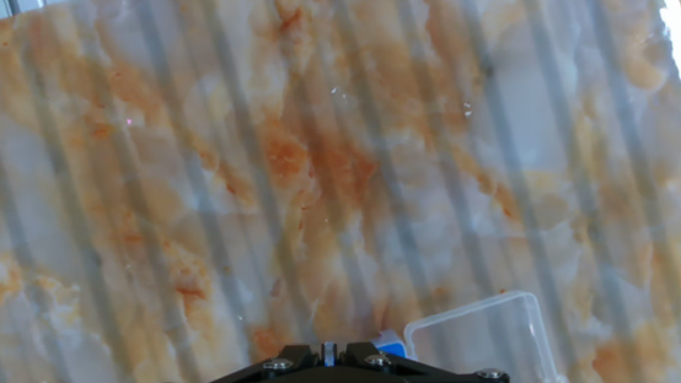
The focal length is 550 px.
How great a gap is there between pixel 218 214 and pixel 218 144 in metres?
0.05

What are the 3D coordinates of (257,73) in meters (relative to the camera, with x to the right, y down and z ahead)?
(-0.054, -0.077, 0.363)

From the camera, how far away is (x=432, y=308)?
1.201ft

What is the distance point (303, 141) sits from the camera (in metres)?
0.36

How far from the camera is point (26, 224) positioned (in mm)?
357

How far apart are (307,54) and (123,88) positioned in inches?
4.76

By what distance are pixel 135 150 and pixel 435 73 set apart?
7.93 inches

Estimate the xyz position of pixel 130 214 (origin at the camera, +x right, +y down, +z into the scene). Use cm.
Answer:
(-13.6, 1.5, 36.0)

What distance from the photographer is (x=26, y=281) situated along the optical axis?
0.36m

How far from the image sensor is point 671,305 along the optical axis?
14.63 inches

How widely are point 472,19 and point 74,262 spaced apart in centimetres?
30.3

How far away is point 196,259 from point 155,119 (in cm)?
9.5

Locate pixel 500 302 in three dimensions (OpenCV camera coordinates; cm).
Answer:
(10.6, 7.4, 36.7)

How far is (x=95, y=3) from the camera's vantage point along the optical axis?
0.36 meters

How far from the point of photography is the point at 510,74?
36.9 cm

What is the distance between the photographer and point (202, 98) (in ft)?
1.19

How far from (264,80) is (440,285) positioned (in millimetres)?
177

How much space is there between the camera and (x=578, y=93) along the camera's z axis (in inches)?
14.59
